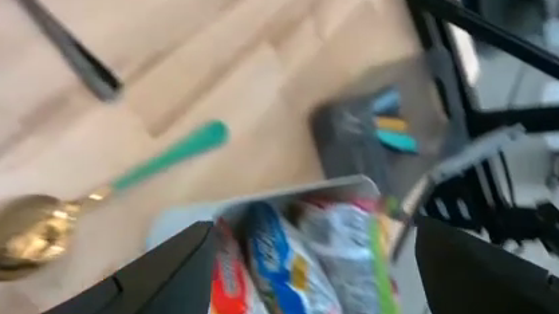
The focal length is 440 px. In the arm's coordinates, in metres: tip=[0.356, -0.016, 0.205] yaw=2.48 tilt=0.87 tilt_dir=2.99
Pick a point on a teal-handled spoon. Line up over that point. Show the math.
Teal-handled spoon: pixel (26, 242)
Spot straight below the gripper: (44, 203)
Error right in the image ≈ -0.012 m
Error up in the image ≈ -0.020 m
Image right, in the arm's axes = (cos(yaw), sin(yaw)) = (cos(2.48), sin(2.48)) = (-0.789, 0.614)
Image up, in the arm's axes = (-sin(yaw), cos(yaw)) = (-0.614, -0.789)
Move = error right * image right + error up * image up = -0.012 * (-0.789, 0.614) + (-0.020) * (-0.614, -0.789) = (0.022, 0.008) m
Target = tip + move = (0.356, -0.016) + (0.022, 0.008) = (0.378, -0.008) m
Distance to move = sqrt(0.022^2 + 0.008^2) = 0.023 m
Lined up to begin with (within 0.02 m)? 0.023 >= 0.02, so no
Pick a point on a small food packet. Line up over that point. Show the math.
Small food packet: pixel (342, 226)
Spot straight below the gripper: (44, 203)
Error right in the image ≈ 0.197 m
Error up in the image ≈ -0.024 m
Image right, in the arm's axes = (cos(yaw), sin(yaw)) = (cos(2.48), sin(2.48)) = (-0.789, 0.614)
Image up, in the arm's axes = (-sin(yaw), cos(yaw)) = (-0.614, -0.789)
Move = error right * image right + error up * image up = 0.197 * (-0.789, 0.614) + (-0.024) * (-0.614, -0.789) = (-0.141, 0.140) m
Target = tip + move = (0.356, -0.016) + (-0.141, 0.140) = (0.215, 0.124) m
Distance to move = sqrt((-0.141)^2 + 0.140^2) = 0.199 m
Lined up to begin with (within 0.02 m)? 0.199 >= 0.02, so no
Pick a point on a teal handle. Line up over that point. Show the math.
Teal handle: pixel (208, 137)
Spot straight below the gripper: (44, 203)
Error right in the image ≈ 0.128 m
Error up in the image ≈ 0.047 m
Image right, in the arm's axes = (cos(yaw), sin(yaw)) = (cos(2.48), sin(2.48)) = (-0.789, 0.614)
Image up, in the arm's axes = (-sin(yaw), cos(yaw)) = (-0.614, -0.789)
Move = error right * image right + error up * image up = 0.128 * (-0.789, 0.614) + 0.047 * (-0.614, -0.789) = (-0.130, 0.042) m
Target = tip + move = (0.356, -0.016) + (-0.130, 0.042) = (0.226, 0.026) m
Distance to move = sqrt((-0.130)^2 + 0.042^2) = 0.137 m
Lined up to begin with (within 0.02 m)? 0.137 >= 0.02, so no
